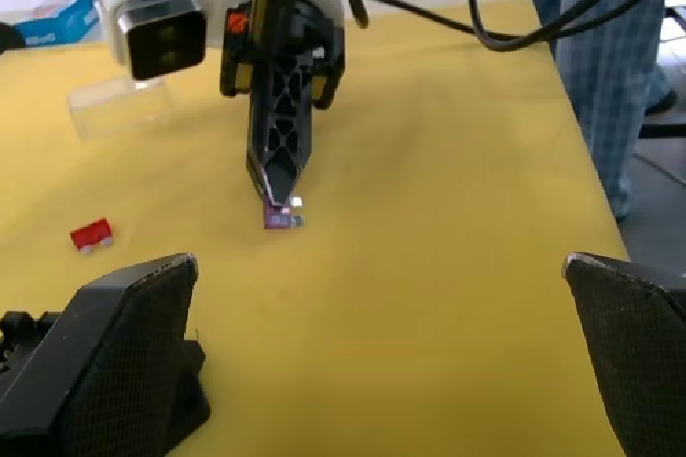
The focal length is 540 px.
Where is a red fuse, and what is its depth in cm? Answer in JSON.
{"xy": [95, 234], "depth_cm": 26.6}
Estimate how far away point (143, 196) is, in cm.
29.7
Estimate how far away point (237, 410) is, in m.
0.178
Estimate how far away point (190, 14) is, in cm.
26.2
